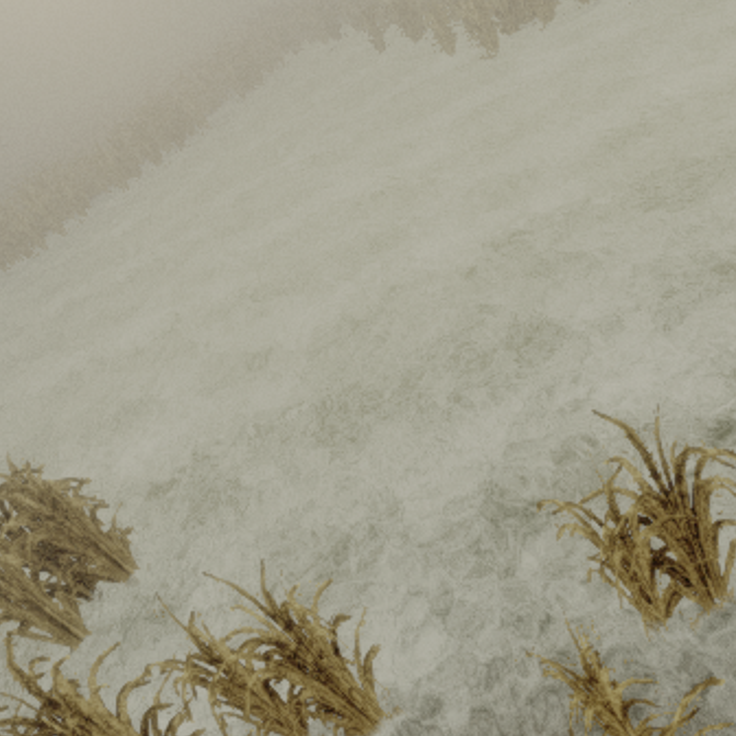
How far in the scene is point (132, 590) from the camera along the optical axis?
8444 mm

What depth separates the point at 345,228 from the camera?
1450 centimetres

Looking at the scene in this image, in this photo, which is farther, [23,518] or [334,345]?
[334,345]

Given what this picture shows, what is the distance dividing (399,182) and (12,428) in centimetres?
895

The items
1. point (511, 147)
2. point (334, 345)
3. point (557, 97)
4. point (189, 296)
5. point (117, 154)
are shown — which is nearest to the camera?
point (334, 345)

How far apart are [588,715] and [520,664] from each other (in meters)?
1.59

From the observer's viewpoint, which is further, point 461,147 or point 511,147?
point 461,147

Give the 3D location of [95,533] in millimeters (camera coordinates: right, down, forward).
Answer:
(-2808, 1784, 8037)

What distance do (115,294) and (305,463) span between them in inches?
463

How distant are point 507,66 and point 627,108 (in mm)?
6530

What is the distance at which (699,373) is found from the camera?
246 inches

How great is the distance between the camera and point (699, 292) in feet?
23.6

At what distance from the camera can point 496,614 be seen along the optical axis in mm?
5402

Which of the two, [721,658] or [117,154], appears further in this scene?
[117,154]

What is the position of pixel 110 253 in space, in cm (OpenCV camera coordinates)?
(-728, -332, 2254)

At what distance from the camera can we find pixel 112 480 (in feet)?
35.8

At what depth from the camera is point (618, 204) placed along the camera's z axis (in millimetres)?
9649

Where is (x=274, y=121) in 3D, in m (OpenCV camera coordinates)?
(-3.03, -8.73, 26.47)

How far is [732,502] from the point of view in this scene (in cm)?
497

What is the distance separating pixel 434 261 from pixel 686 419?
19.8 ft

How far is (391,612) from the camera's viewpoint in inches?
238

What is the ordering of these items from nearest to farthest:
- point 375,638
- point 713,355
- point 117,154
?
point 375,638
point 713,355
point 117,154
